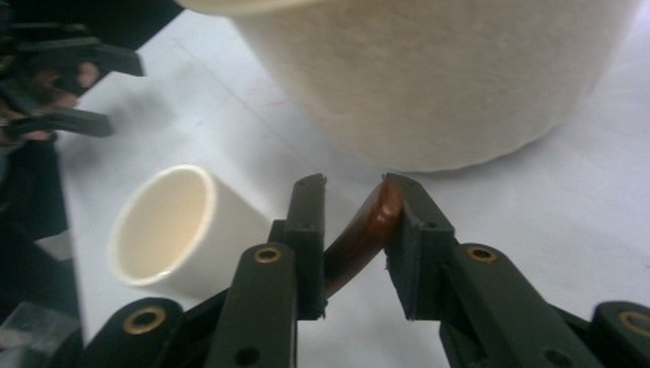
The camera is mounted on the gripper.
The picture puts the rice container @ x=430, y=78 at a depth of 11 centimeters.
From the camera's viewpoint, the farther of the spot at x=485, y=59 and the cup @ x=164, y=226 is the cup @ x=164, y=226.
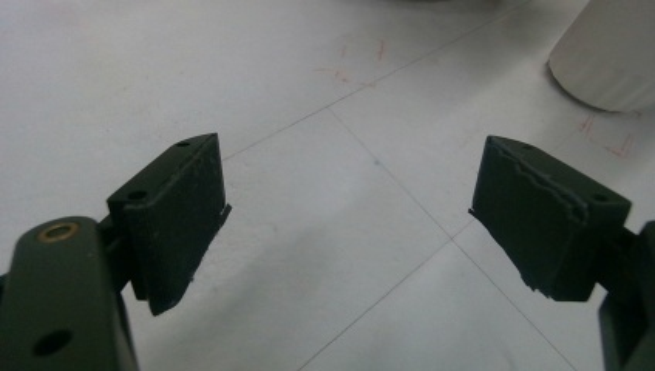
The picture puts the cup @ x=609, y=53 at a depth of 17 centimeters.
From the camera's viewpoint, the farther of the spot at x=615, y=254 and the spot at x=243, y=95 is the spot at x=243, y=95.
